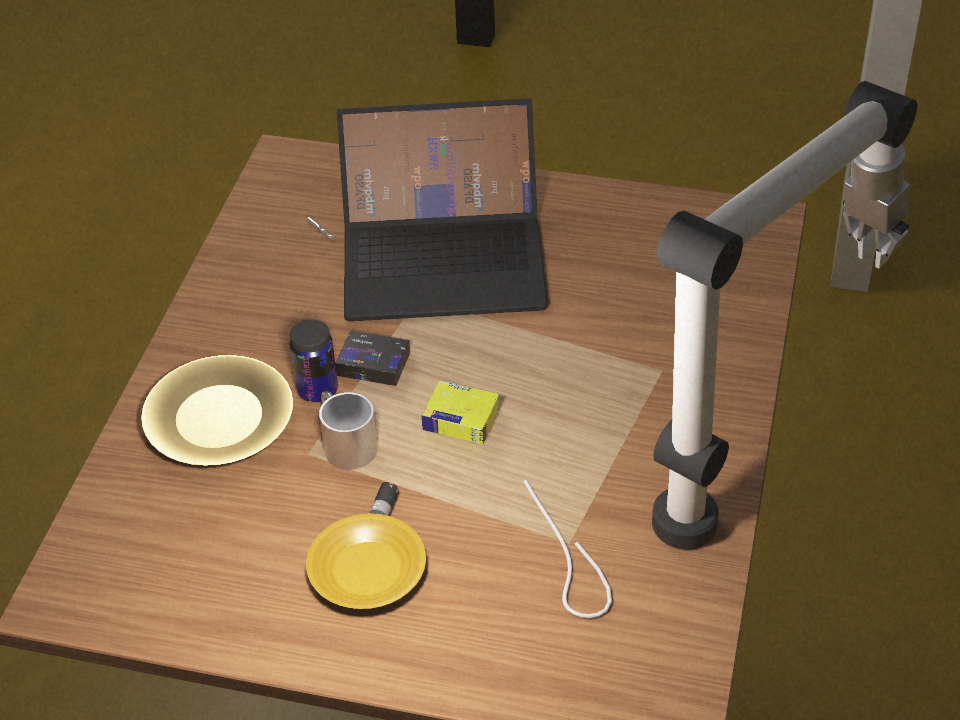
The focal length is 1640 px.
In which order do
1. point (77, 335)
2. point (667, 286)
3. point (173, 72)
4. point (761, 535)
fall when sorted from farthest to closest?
point (173, 72) > point (77, 335) > point (761, 535) > point (667, 286)

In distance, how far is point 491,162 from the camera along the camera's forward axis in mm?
2604

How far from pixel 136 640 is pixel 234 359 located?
1.604ft

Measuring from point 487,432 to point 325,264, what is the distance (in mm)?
448

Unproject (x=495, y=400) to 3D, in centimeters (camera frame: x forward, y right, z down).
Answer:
(231.4, 2.2, 5.7)

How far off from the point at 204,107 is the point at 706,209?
216.8 cm

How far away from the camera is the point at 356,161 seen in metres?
2.598

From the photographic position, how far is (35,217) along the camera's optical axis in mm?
4142

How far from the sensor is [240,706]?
10.177 ft

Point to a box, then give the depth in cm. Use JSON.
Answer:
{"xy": [373, 358], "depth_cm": 238.5}

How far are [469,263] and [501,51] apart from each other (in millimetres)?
2171

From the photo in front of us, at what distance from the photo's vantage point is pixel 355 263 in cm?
255.7

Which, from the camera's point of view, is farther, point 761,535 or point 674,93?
point 674,93

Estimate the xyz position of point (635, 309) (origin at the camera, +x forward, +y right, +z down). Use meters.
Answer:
(2.483, 0.235, -0.076)

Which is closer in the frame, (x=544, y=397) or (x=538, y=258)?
(x=544, y=397)

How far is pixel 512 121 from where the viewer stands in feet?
8.508

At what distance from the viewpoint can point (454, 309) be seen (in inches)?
97.51

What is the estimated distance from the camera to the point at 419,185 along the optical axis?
2607mm
